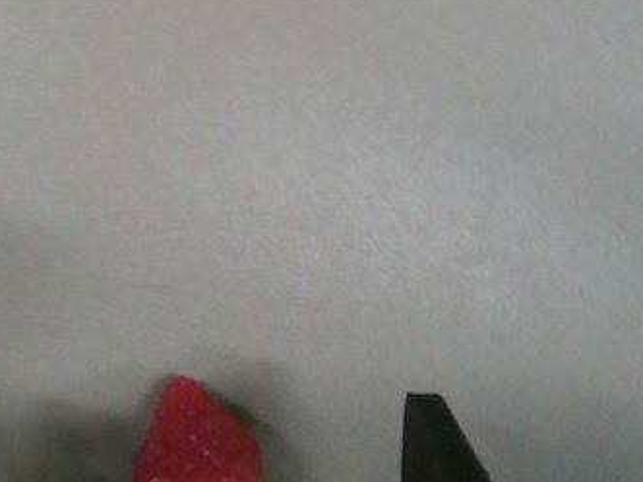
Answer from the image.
Estimate the straight-line distance from the gripper tips to the strawberry located at x=200, y=461. Use cm. 1.0
